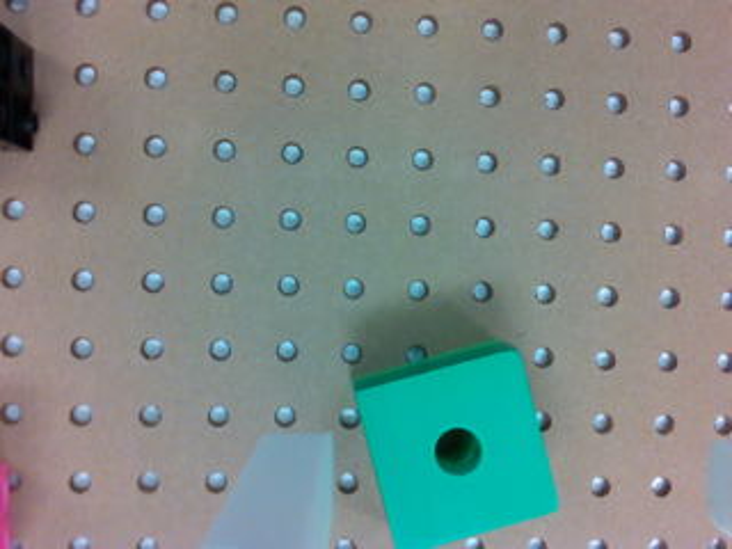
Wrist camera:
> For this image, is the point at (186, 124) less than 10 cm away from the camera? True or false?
false
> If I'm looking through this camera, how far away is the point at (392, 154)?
around 27.2 cm
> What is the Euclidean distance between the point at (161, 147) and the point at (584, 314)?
around 17.7 cm
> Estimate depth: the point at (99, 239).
around 26.4 cm
